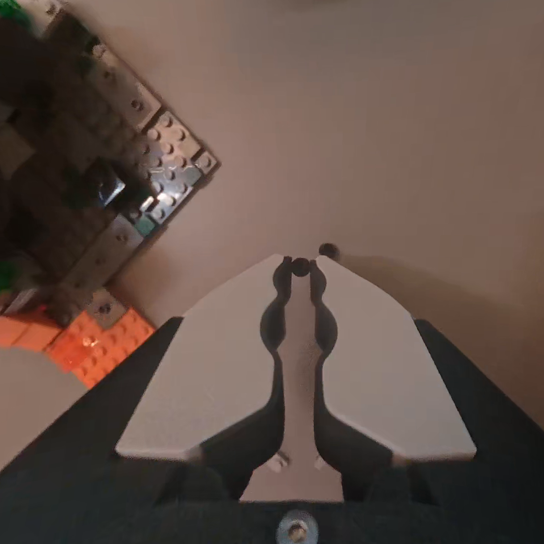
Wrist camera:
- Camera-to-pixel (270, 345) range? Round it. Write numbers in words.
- four inches
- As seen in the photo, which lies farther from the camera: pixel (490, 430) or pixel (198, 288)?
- pixel (198, 288)
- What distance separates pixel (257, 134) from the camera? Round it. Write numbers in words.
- six inches
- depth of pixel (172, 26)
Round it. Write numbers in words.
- seven inches
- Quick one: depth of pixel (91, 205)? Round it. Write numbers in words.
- seven inches
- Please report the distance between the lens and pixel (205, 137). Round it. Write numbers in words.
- seven inches
